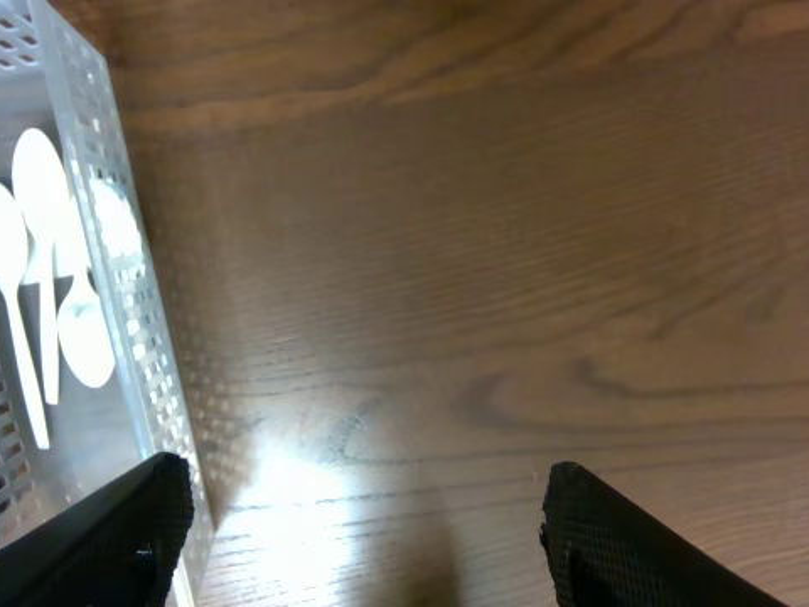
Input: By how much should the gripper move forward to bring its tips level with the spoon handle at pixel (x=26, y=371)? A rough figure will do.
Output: 22 cm
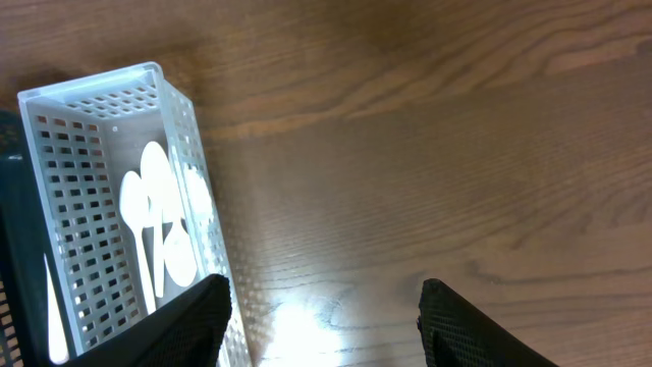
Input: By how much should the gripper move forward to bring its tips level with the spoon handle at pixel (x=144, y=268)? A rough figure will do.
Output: 21 cm
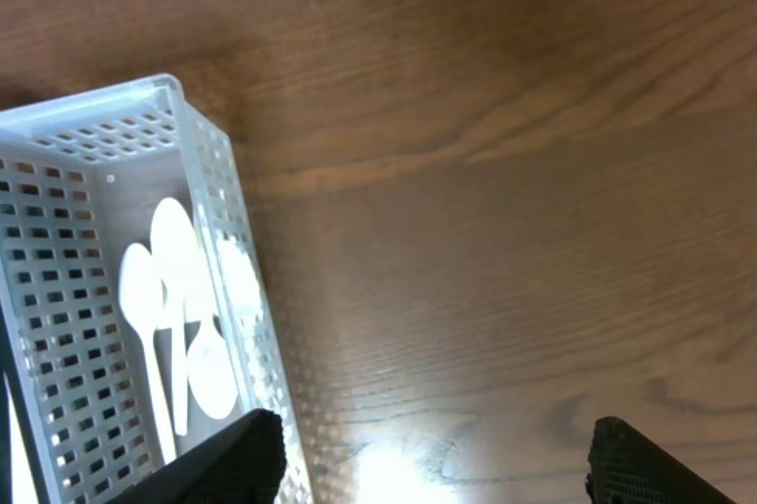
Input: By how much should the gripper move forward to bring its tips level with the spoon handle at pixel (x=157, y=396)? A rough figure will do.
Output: 21 cm
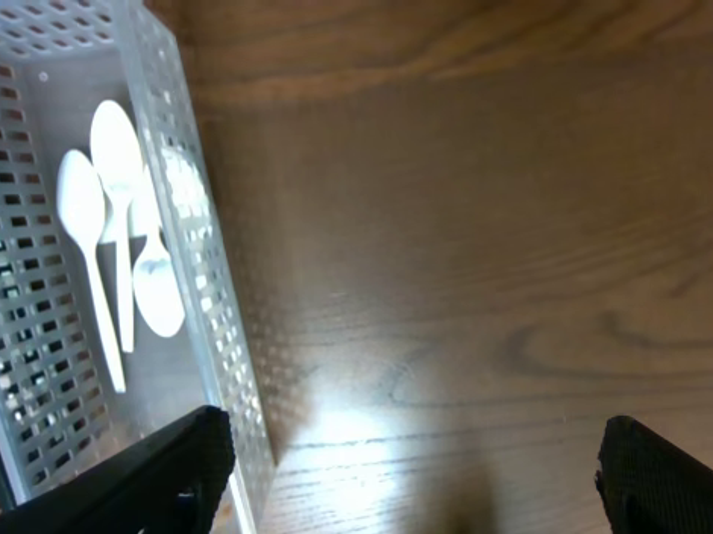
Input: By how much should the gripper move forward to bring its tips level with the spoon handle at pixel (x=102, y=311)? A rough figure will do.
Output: 22 cm
